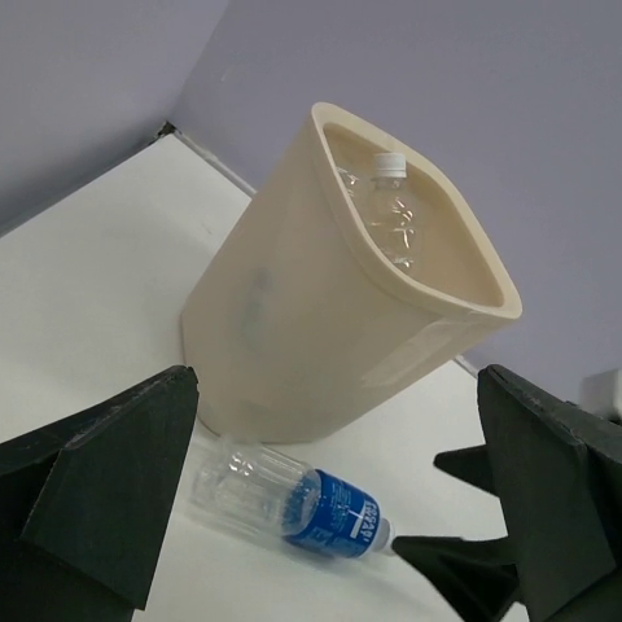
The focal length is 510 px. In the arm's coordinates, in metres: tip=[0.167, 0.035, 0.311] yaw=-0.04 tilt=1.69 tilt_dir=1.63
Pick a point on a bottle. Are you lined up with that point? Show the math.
Bottle: at (334, 520)
Where the gripper would land, going straight down: below the picture
Offset right in the picture ≈ 0.184 m
Offset up in the picture ≈ 0.110 m
Picture right, in the arm's axes = (cos(yaw), sin(yaw)) = (cos(-0.04), sin(-0.04)) = (0.999, -0.040)
Picture up, in the arm's axes = (-sin(yaw), cos(yaw)) = (0.040, 0.999)
Move = offset right × picture right + offset up × picture up = 0.184 × (0.999, -0.040) + 0.110 × (0.040, 0.999) = (0.188, 0.103) m
Target = tip + move = (0.167, 0.035) + (0.188, 0.103) = (0.355, 0.138) m
Distance to move = √(0.188² + 0.103²) = 0.214 m
Lined up (within 0.02 m)? 0.214 ≥ 0.02, so no
